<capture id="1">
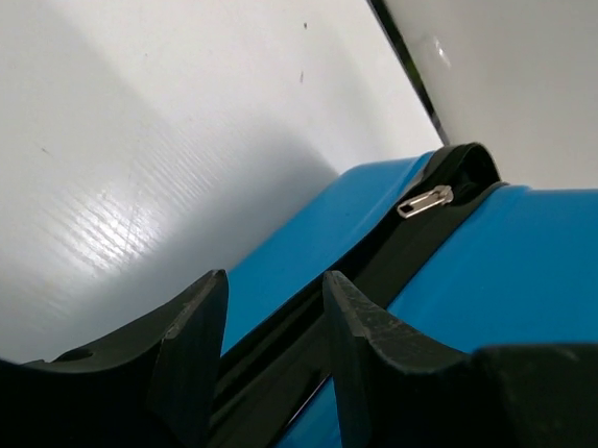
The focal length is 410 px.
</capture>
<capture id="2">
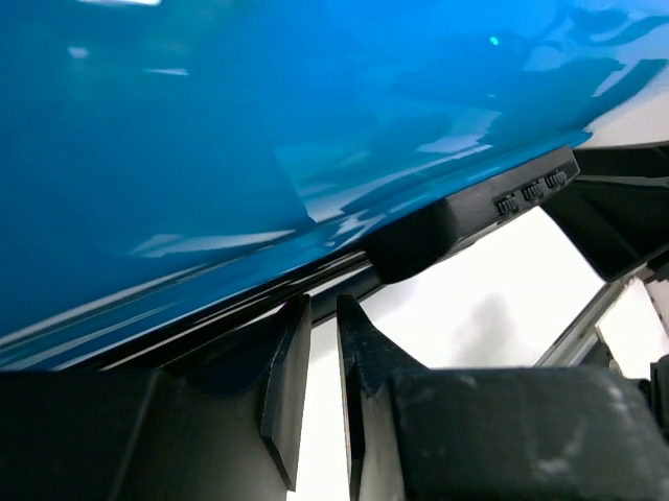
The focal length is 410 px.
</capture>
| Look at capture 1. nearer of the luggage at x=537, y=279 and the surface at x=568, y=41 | The luggage at x=537, y=279. |
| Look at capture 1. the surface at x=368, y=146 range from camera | 43.0 cm. |
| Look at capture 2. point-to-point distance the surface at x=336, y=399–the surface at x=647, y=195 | 22.5 cm. |
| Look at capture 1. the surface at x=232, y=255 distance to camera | 29.0 cm. |
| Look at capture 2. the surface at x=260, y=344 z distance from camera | 9.5 cm. |
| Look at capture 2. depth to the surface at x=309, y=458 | 24.8 cm. |
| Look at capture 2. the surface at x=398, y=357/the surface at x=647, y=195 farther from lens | The surface at x=647, y=195. |
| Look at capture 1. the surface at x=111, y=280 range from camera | 22.9 cm. |
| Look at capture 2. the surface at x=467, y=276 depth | 38.1 cm. |
